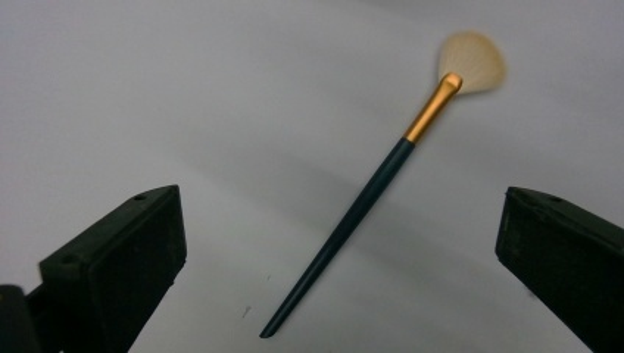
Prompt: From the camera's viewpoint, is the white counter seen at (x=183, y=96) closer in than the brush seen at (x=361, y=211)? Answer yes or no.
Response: no

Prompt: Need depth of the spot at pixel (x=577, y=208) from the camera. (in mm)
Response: 73 mm

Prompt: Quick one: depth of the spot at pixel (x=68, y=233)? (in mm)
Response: 167 mm

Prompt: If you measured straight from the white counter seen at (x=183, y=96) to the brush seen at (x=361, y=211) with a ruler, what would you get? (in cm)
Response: 10.7 cm

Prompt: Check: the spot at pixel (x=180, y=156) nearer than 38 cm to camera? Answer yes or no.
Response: yes

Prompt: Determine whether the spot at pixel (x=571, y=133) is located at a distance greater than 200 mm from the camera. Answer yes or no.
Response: no

